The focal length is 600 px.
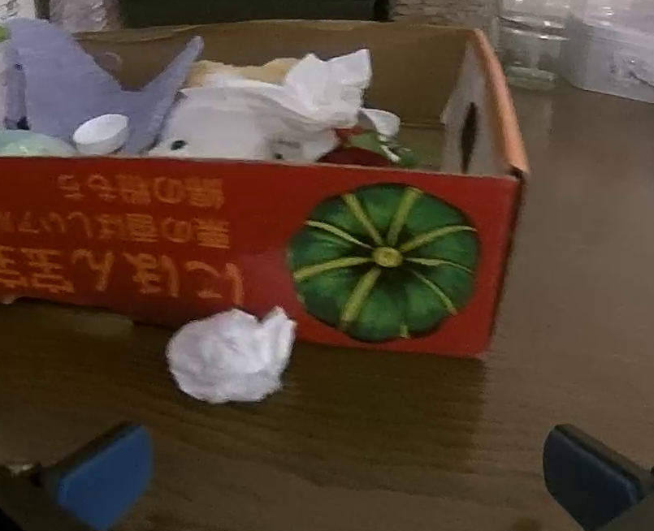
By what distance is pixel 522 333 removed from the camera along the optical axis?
0.222 m

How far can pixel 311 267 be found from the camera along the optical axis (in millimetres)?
192

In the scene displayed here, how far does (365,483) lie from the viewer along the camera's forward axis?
0.167 metres

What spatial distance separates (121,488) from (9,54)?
257 mm

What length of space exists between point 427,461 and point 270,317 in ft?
0.224

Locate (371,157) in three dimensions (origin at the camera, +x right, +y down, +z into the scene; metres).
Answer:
(0.018, -0.045, 0.246)

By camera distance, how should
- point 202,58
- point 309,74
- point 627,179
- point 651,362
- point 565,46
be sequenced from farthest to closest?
point 565,46, point 202,58, point 627,179, point 309,74, point 651,362

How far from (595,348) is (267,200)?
0.135m

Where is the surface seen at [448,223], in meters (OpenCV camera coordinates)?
(0.036, -0.012, 0.175)

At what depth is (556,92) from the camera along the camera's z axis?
49.2 cm

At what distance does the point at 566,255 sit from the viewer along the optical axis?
26.8cm

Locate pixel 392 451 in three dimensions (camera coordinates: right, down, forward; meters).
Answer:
(0.020, 0.057, 0.177)

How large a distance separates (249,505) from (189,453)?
0.088 feet

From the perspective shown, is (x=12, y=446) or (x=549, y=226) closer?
(x=12, y=446)

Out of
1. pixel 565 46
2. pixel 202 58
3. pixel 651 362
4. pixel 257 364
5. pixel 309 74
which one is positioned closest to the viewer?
pixel 257 364

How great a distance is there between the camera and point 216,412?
19.0 cm

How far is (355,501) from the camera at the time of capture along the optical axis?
0.162 m

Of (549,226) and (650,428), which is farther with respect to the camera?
(549,226)

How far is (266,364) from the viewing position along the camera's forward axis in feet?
0.614

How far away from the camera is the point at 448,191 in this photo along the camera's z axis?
0.556ft

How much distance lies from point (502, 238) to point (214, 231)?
89mm

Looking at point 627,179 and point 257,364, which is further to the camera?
point 627,179

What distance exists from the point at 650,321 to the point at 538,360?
62 mm
